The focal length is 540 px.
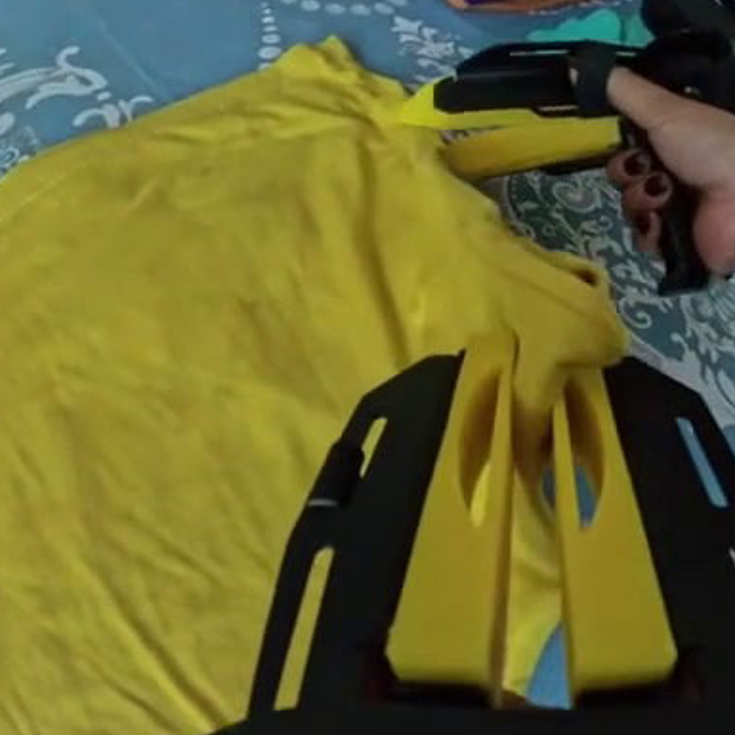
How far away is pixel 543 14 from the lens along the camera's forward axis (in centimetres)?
63.1

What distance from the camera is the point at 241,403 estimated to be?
372 mm

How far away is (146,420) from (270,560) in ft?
0.407

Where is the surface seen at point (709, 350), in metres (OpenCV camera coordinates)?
(0.329, -0.017, 0.448)

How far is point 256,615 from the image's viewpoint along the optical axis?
0.325 meters

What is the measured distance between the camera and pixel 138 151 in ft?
1.461

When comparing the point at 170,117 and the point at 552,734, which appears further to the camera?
the point at 170,117

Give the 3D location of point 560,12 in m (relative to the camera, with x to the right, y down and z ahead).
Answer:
(0.245, -0.517, 0.638)

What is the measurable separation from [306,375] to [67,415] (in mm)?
173

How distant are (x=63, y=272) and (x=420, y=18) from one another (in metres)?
0.499

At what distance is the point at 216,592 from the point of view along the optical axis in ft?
1.077

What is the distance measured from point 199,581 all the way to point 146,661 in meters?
0.065

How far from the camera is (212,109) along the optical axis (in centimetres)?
47.2

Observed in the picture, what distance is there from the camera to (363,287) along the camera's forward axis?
1.321 feet

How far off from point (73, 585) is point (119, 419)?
11.3 centimetres

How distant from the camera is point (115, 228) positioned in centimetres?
41.2

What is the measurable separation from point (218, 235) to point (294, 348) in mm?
113

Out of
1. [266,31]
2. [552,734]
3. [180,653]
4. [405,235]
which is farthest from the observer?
[266,31]

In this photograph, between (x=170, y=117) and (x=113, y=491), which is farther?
(x=170, y=117)

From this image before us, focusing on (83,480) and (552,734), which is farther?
(83,480)

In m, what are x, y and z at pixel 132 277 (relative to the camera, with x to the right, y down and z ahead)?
(-0.181, -0.065, 0.397)

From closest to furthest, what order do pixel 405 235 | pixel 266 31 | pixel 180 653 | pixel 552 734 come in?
pixel 552 734, pixel 180 653, pixel 405 235, pixel 266 31

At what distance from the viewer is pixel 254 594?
0.330 m
